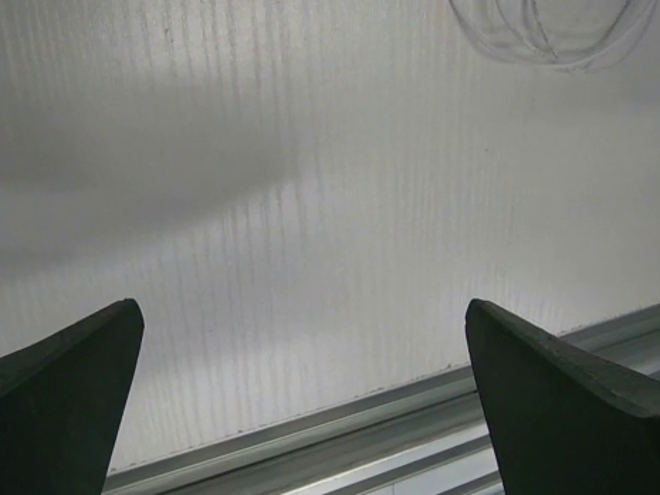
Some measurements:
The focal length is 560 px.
Distance of the spot at pixel (x=555, y=13) relative to the spot at pixel (x=589, y=44), in mm?
Answer:
24 mm.
Quick check: how far is the spot at pixel (x=60, y=307) from the spot at pixel (x=613, y=17), in mm?
Answer:
236 mm.
At what distance from the camera does the spot at pixel (x=60, y=307) appear, in mm?
Answer:
175 mm.
How far back from the lens is the spot at pixel (x=288, y=146), in mm?
Answer:
189 mm.
Tell me the distance between the camera and the spot at pixel (x=540, y=446). Report lengths in mm.
Answer:
105 mm.
Which is closer to the camera if you compare the spot at pixel (x=61, y=67) and the spot at pixel (x=555, y=13)?
Answer:
The spot at pixel (x=61, y=67).
